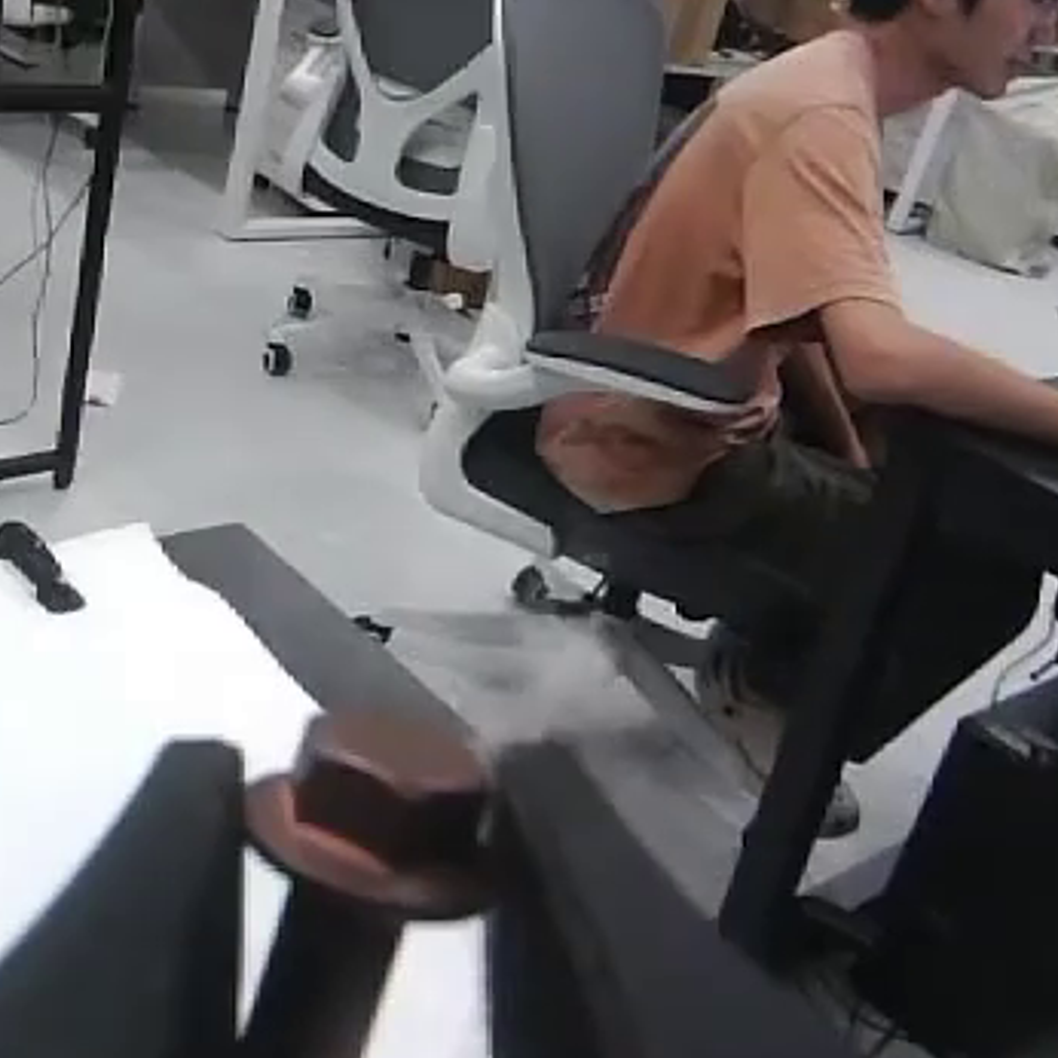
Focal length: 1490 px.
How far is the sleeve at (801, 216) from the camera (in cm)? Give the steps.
Real size ≈ 13.9 cm
Endpoints: (742, 225), (882, 206)
Apparent size = √((882 - 742)² + (225 - 206)²) = 141 px
Depth = focal length × real size / apparent size = 1490 × 13.9 / 141 = 146.9 cm
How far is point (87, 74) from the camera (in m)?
2.150
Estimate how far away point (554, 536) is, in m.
1.827
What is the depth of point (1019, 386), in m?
1.367
